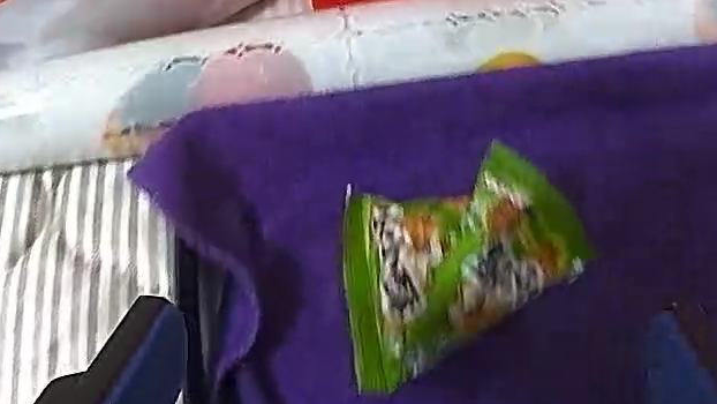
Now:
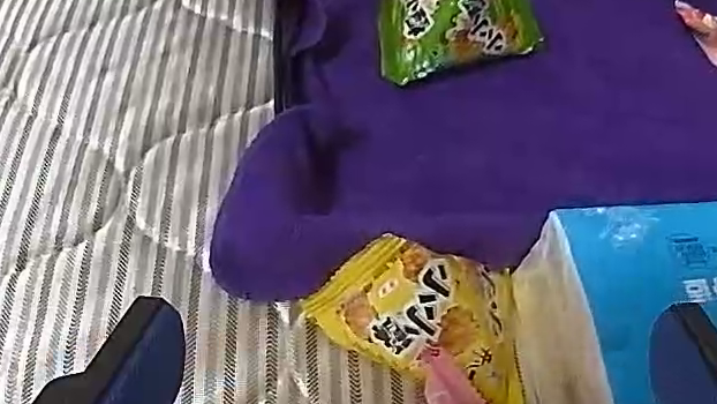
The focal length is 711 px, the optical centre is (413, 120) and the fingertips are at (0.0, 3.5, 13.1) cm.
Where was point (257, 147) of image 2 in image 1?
out of view
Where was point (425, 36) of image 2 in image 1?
[417, 318]
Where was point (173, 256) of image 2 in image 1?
out of view
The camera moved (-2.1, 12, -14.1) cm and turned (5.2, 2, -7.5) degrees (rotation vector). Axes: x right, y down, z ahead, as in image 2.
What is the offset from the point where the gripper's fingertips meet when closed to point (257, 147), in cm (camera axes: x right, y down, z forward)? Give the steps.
Match in image 1: out of view, so can't triangulate
Estimated depth ≈ 27.3 cm
Right of the camera = (x - centre x) * depth / focal length = (257 - 413) * 27.3 / 711 = -6.0 cm
Down from the camera = (y - centre y) * depth / focal length = (147 - 120) * 27.3 / 711 = 1.0 cm
Offset = (right, down, depth) - fingertips = (-6.0, 1.0, 27.3) - (0.0, 3.5, 13.1) = (-6.0, -2.5, 14.2) cm
Between the fingers? no
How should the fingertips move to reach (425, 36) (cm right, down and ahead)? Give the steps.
Match in image 1: (417, 318)
Lens distortion: small
With the camera's turn undone = (417, 318) rotated by (-5.2, -2, 7.5) degrees = (361, 387)
Shift in y = 387 - 36 = 351 px
Pixels from centre = 387 - 120 = 267 px
Depth = (focal length * move down - pixels from centre * move ahead) / shift = (711 * 12 - 267 * (-14.1)) / 351 = (8532 - (-3764.7)) / 351 = 12296.7 / 351 = 35.0 cm
Right of the camera = (x - centre x) * depth / focal length = (425 - 413) * 35.0 / 711 = 0.6 cm
Down from the camera = (y - centre y) * depth / focal length = (36 - 120) * 35.0 / 711 = -4.1 cm
Offset = (right, down, depth) - fingertips = (0.6, -4.1, 35.0) - (0.0, 3.5, 13.1) = (0.6, -7.6, 21.9) cm
Between the fingers? no
